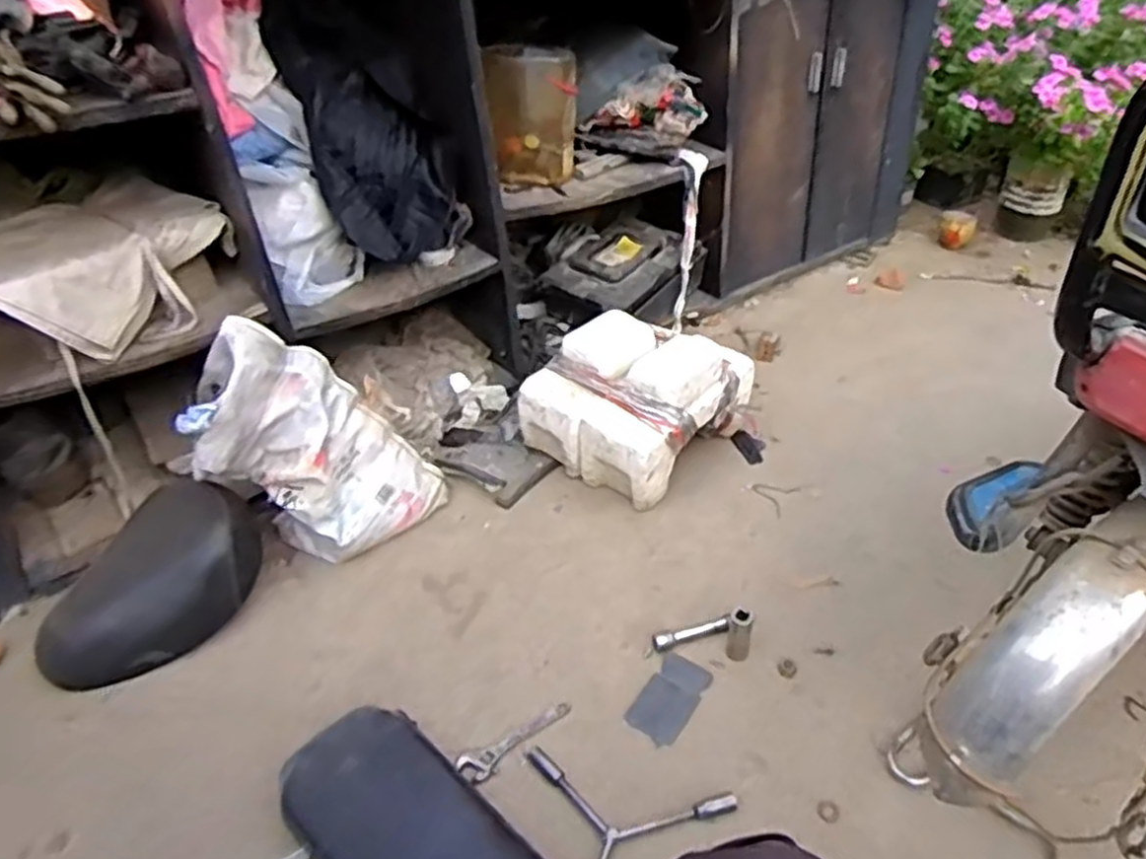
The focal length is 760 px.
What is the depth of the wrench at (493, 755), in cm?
88.9
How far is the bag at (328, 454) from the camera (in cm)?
105.1
